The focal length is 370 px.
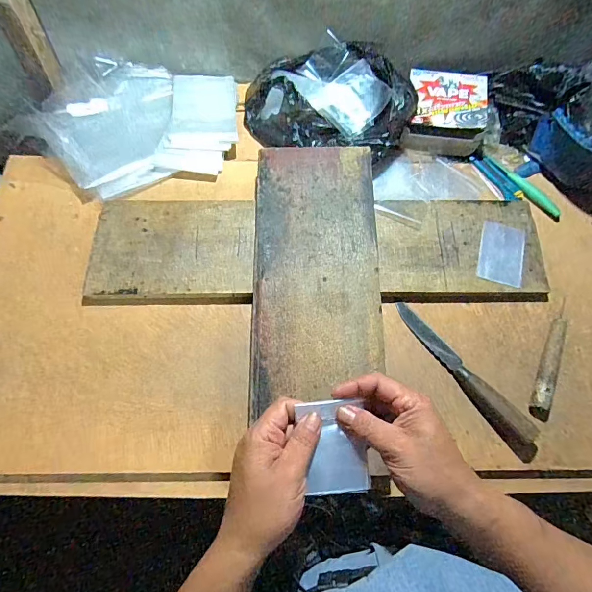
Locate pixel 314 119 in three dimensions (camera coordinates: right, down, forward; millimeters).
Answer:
(31, -303, 640)

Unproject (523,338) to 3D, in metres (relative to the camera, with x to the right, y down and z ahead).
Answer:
(0.340, 0.063, 0.557)

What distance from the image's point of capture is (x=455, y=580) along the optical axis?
10.58 inches

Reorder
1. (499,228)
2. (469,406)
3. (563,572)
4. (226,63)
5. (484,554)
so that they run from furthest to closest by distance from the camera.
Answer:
(226,63)
(499,228)
(469,406)
(484,554)
(563,572)

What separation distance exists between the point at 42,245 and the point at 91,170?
146 millimetres

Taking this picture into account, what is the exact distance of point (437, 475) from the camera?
296mm

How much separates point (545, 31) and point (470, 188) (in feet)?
0.927

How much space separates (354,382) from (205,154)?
50.2 cm

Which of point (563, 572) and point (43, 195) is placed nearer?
point (563, 572)

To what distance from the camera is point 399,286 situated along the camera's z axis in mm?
565

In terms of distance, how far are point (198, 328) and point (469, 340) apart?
40.7 centimetres

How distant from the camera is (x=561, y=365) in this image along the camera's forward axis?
54.0 cm

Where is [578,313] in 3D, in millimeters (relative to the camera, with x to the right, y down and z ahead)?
(433, 27, 572)

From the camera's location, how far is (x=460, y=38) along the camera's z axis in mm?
649

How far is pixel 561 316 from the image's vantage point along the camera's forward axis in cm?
57.0

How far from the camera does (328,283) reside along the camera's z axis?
0.536 meters

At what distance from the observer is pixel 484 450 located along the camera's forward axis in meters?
0.499

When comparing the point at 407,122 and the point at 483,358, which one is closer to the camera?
the point at 483,358

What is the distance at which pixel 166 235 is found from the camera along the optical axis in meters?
0.589

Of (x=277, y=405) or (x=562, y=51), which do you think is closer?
(x=277, y=405)

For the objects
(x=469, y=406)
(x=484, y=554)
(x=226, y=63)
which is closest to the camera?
(x=484, y=554)

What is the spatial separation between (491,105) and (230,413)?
2.339ft

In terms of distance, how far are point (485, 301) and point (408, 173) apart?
260mm
